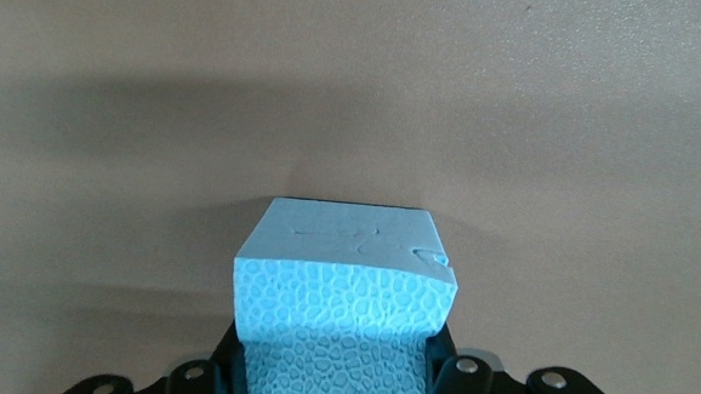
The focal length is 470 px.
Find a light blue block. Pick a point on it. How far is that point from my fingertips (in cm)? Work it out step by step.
Where the fingertips would meet: at (340, 324), depth ~ 16.4 cm
Light blue block: at (346, 285), depth ~ 12.4 cm
Forward = object depth - fingertip depth = 12.4 - 16.4 = -4.0 cm
Right of the fingertips ~ 0.4 cm
Down from the fingertips ~ -2.5 cm
Distance = sqrt(forward**2 + right**2 + down**2) = sqrt((-4.0)**2 + 0.4**2 + (-2.5)**2) = 4.7 cm
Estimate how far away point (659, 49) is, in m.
0.171
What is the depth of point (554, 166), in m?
0.181
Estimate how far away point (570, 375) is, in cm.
10.7
